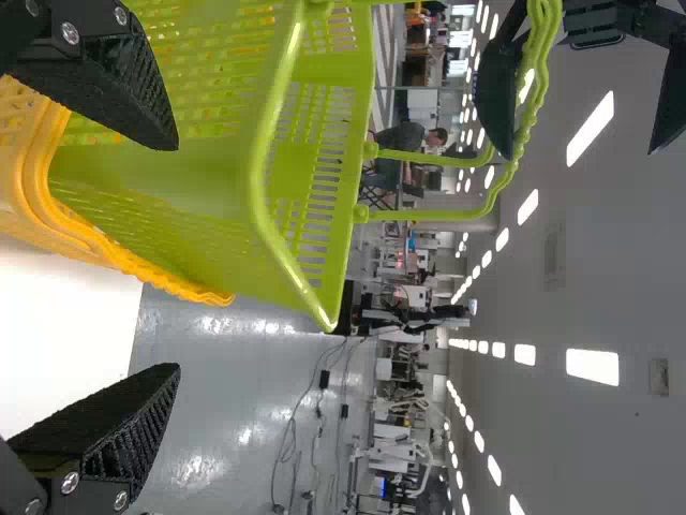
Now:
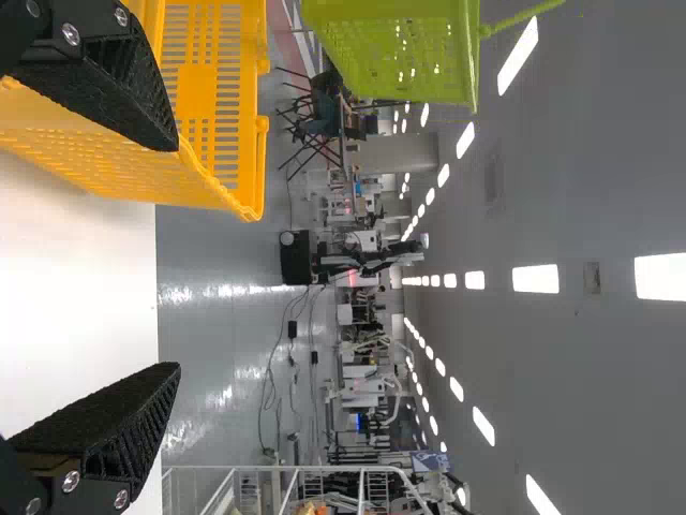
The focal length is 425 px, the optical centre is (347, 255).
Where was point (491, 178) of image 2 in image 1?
[552, 249]
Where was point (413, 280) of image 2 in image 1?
[460, 342]
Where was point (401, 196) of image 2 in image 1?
[457, 255]
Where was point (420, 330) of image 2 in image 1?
[462, 397]
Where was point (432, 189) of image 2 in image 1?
[489, 252]
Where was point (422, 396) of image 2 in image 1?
[457, 469]
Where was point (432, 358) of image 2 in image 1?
[471, 430]
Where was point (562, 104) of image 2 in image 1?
[635, 182]
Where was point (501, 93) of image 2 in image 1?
[569, 164]
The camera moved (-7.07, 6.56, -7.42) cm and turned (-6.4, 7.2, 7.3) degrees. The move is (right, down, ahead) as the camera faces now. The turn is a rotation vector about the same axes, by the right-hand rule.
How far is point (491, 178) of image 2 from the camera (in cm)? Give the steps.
In image 1: (552, 249)
Lens distortion: small
Without the rotation = (552, 249) rotated by (6.4, -7.2, -7.3) degrees = (486, 181)
Disparity in x = 486 - 491 = -5 px, too small to triangulate
Depth by eye ≈ 568.1 cm
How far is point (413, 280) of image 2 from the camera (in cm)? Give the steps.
In image 1: (460, 342)
Lens distortion: small
Without the rotation = (460, 342) rotated by (6.4, -7.2, -7.3) degrees = (410, 281)
Disparity in x = 410 - 413 = -3 px, too small to triangulate
Depth by eye ≈ 862.1 cm
